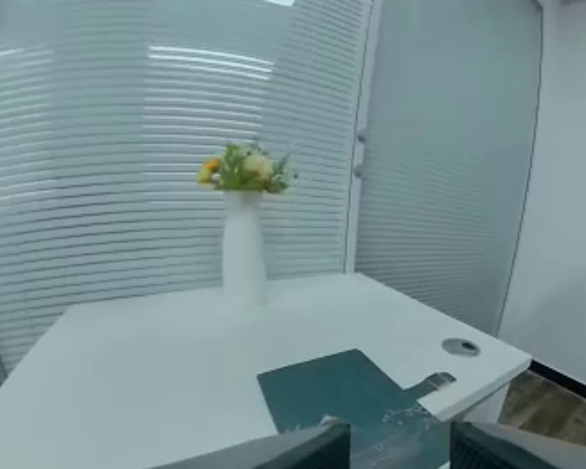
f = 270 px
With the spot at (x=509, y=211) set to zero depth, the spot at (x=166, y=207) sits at -0.402 m.
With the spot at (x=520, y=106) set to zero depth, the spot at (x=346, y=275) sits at -0.203 m.
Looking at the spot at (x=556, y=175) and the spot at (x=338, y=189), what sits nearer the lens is the spot at (x=338, y=189).
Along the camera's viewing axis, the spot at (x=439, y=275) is 0.972 m out.
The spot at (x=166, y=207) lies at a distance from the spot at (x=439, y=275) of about 0.954 m.
